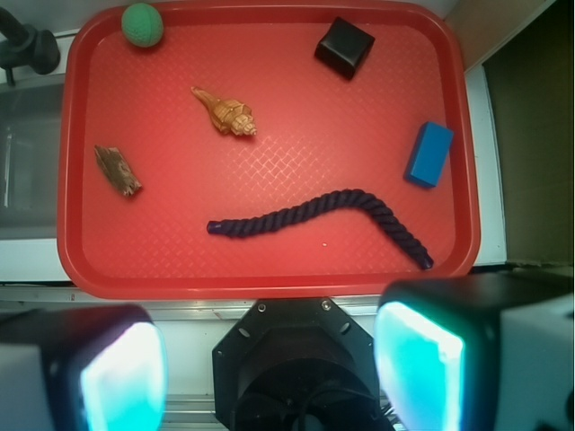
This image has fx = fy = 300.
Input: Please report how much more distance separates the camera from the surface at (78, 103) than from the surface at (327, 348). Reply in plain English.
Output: by 47 mm
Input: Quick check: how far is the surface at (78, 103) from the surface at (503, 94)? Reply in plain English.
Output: About 418 mm, straight-line.
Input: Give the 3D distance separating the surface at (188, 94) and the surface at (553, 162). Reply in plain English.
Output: About 332 mm.
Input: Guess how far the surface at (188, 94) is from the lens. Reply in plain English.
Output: Maybe 278 mm.
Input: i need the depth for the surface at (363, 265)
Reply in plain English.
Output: It's 277 mm away.
